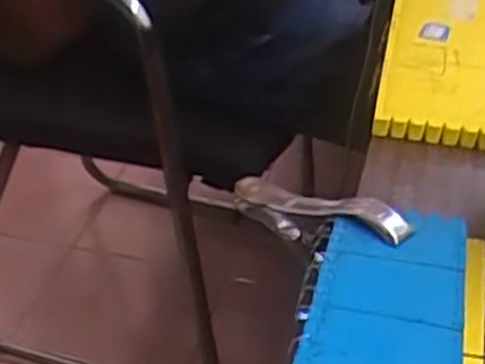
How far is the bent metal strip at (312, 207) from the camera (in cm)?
46.9
